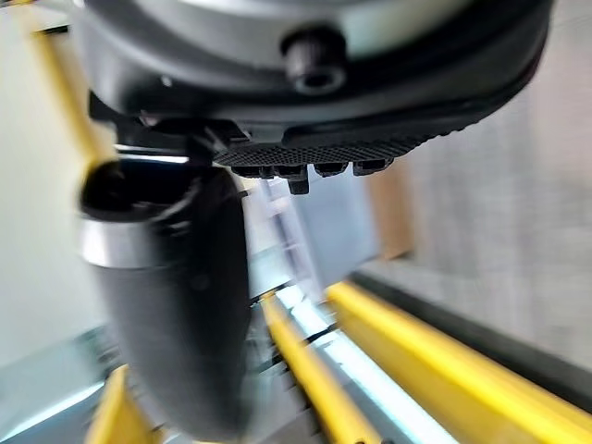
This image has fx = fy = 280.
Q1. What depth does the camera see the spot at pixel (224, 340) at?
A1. 0.129m.

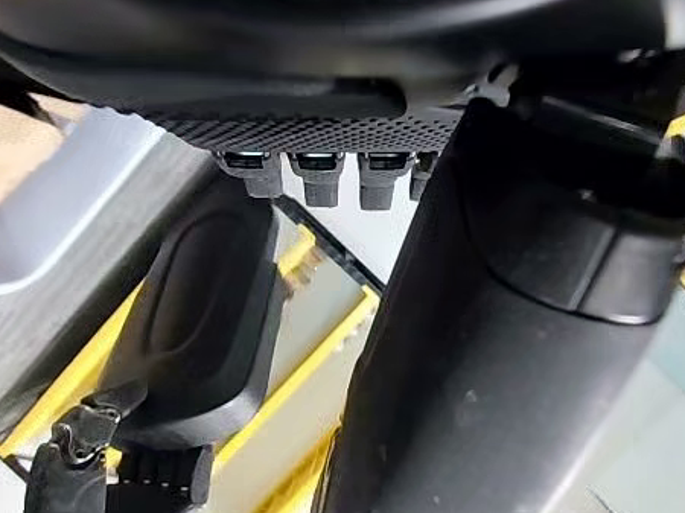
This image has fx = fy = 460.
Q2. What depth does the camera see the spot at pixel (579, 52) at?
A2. 0.053m.

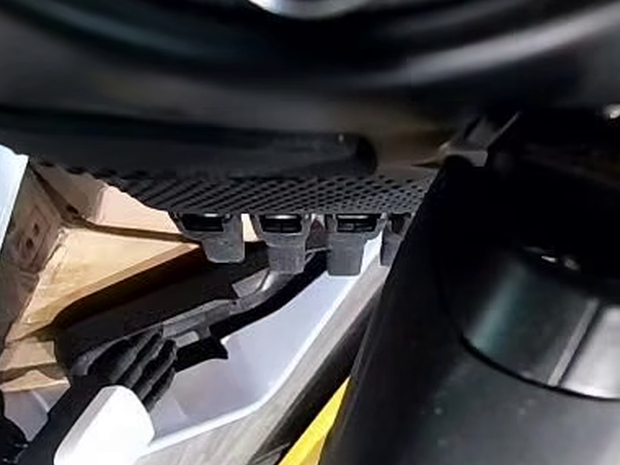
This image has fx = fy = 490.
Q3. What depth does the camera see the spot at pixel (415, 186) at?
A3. 0.099m.

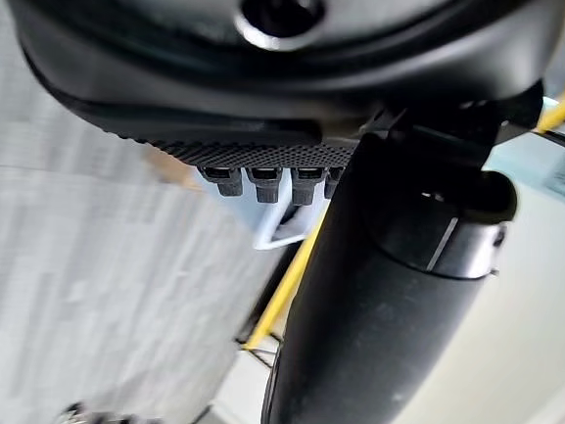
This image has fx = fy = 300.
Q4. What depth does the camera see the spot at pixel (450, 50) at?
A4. 0.045m.

